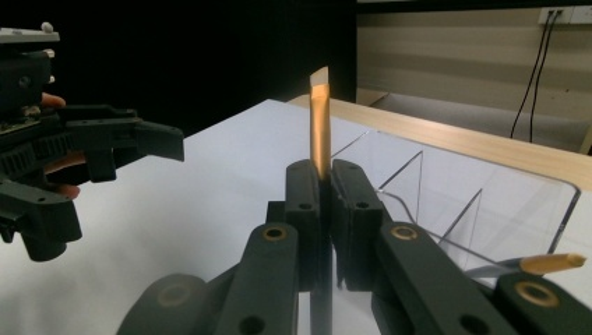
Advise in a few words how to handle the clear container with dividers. Lift gently by its outer walls.
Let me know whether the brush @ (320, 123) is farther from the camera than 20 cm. no
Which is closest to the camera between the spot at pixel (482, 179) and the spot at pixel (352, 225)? the spot at pixel (352, 225)
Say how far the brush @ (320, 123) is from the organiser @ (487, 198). around 15.2 cm
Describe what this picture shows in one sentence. A dark gripper holds a slim, orange-tipped item upright over a white tabletop, with a clear divided container behind it and another gripper at the left.
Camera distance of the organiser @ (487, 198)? around 18.9 cm
